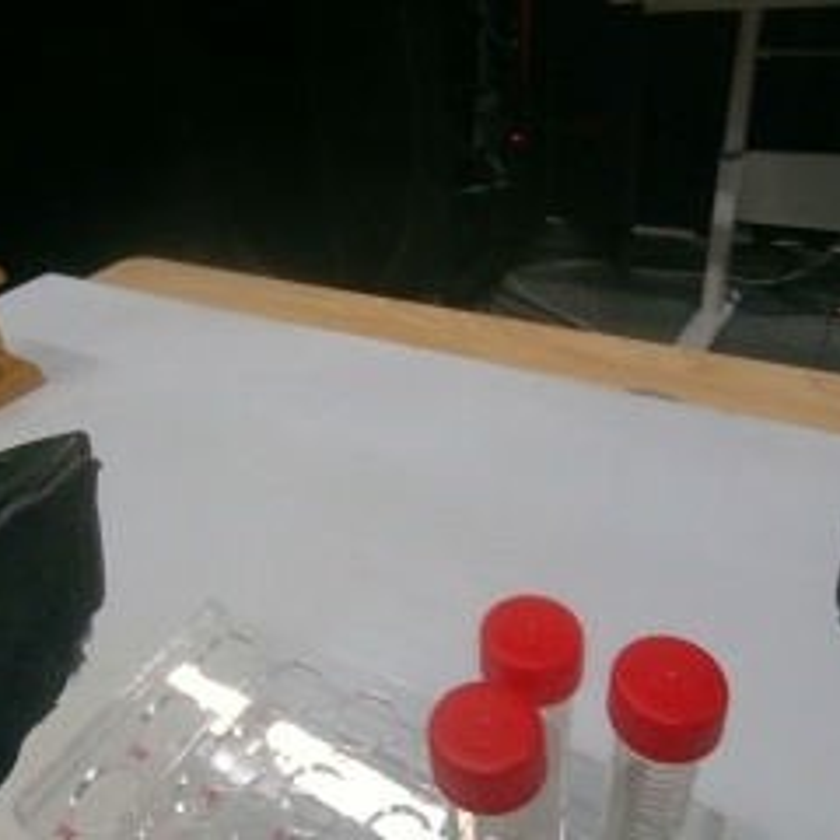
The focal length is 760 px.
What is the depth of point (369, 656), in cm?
30.4
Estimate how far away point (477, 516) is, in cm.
36.7
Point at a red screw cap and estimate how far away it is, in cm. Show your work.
Pixel: (488, 743)
Opposite edges: (432, 749), (544, 749)
Apparent size = 544 - 432 = 112 px
True size ≈ 1.9 cm
Depth = focal length × true size / apparent size = 760 × 1.9 / 112 = 12.9 cm
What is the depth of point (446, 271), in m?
1.749
